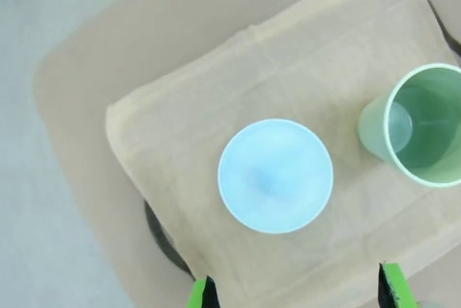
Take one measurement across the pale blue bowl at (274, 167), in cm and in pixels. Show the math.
True size ≈ 11.8 cm
Opposite edges: (217, 176), (332, 176)
Size in pixels = 332 - 217 = 115 px
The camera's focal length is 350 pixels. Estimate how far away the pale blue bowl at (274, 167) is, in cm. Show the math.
Depth = focal length × true size / size in pixels = 350 × 11.8 / 115 = 35.9 cm
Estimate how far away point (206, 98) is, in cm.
37.3
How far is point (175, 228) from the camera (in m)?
0.38
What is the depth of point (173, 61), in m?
0.37
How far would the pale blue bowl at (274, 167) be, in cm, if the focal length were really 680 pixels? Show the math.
Depth = focal length × true size / size in pixels = 680 × 11.8 / 115 = 69.8 cm
